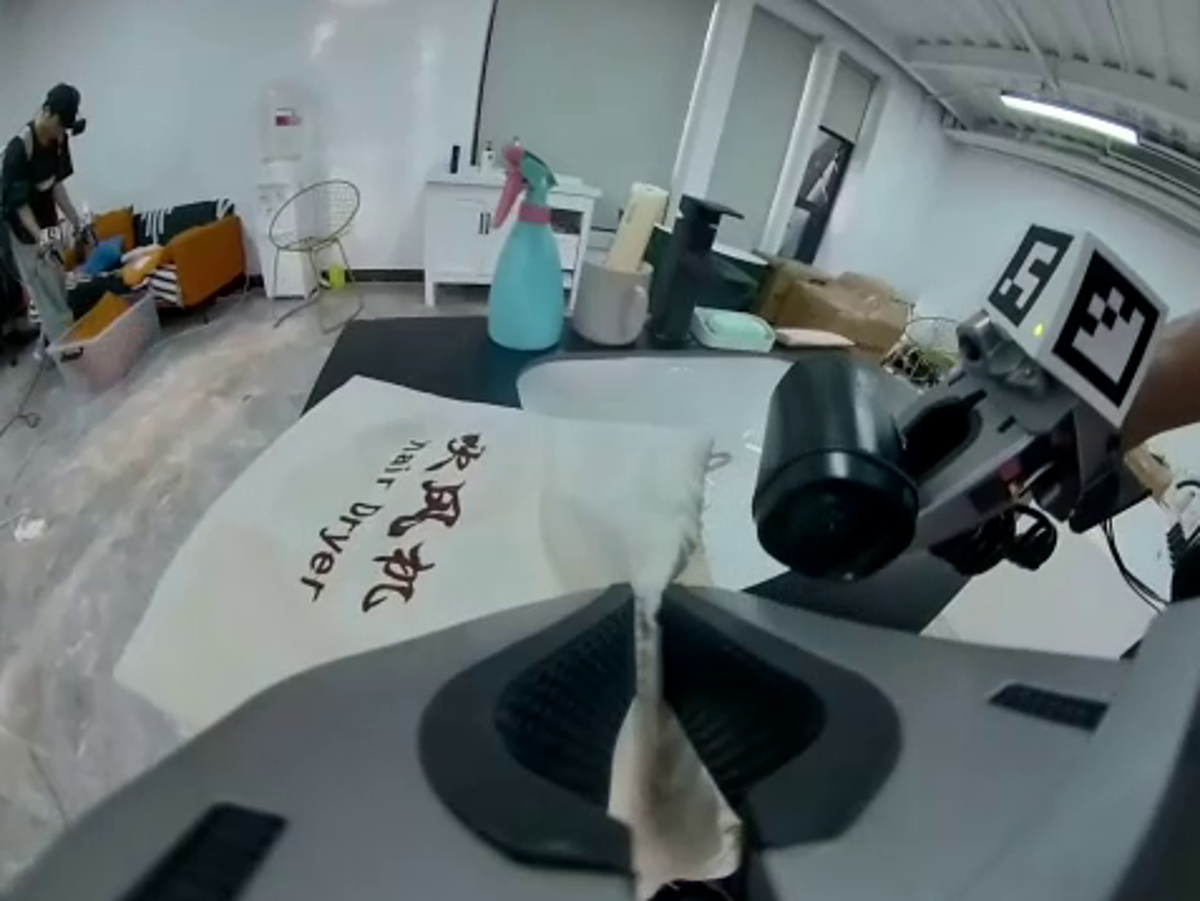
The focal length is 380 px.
1. Does the cup at (612, 303) measure less than 4.6 inches from side to side? (Y/N)
Y
2. how far away is the cup at (612, 303) from the camera in this shot
approximately 15.9 inches
